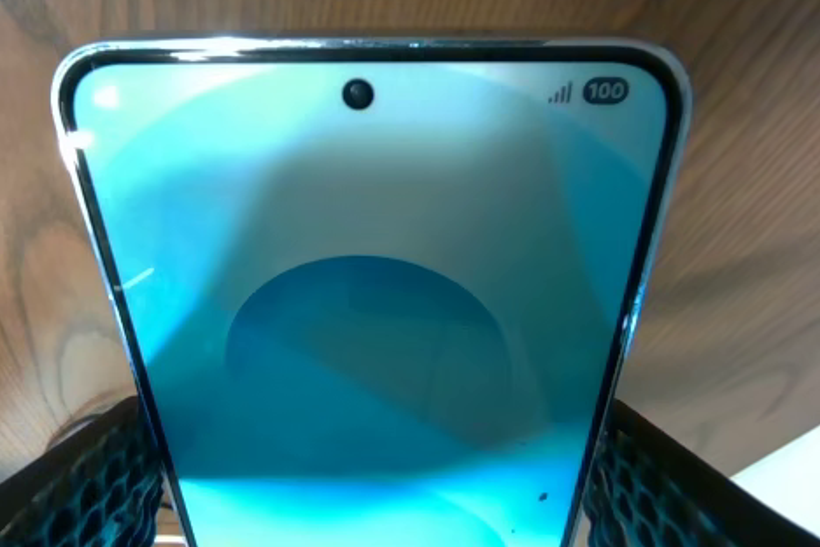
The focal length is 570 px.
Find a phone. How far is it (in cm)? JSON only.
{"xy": [374, 204], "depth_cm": 7.0}
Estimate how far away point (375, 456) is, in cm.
9.2
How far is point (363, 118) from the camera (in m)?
0.065
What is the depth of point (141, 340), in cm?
8.3
